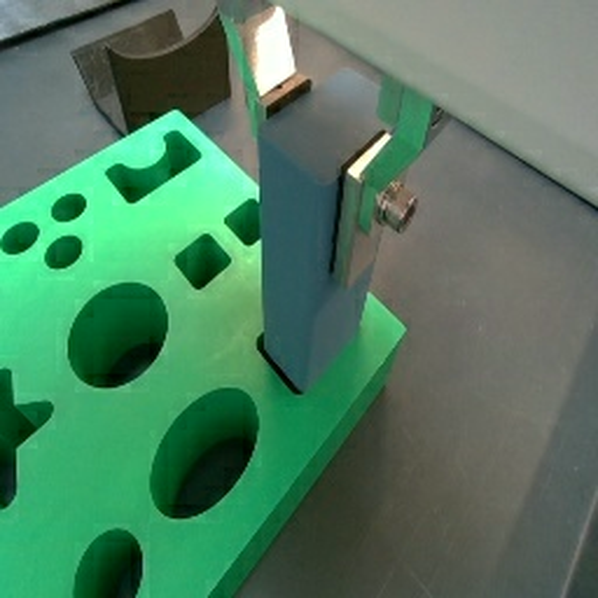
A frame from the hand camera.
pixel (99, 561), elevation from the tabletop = 3.7 cm.
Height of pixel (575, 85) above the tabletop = 19.4 cm.
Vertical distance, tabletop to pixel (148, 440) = 5.1 cm.
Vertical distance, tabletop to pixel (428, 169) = 0.0 cm.
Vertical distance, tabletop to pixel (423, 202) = 0.0 cm.
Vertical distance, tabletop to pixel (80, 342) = 4.0 cm.
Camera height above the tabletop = 22.3 cm.
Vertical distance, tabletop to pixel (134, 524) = 5.1 cm.
